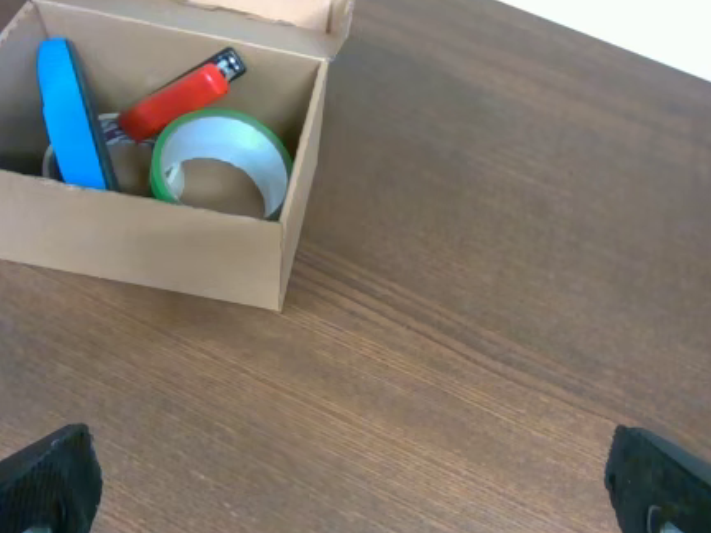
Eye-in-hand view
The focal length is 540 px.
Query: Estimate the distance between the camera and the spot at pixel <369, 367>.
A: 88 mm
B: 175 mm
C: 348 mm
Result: C
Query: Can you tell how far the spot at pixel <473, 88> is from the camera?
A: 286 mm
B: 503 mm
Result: B
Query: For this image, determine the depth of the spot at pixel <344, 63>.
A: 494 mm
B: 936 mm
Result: A
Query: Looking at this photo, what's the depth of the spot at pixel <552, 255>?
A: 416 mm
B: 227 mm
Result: A
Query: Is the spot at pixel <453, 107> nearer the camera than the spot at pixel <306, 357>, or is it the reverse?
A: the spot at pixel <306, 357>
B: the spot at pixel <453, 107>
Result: A
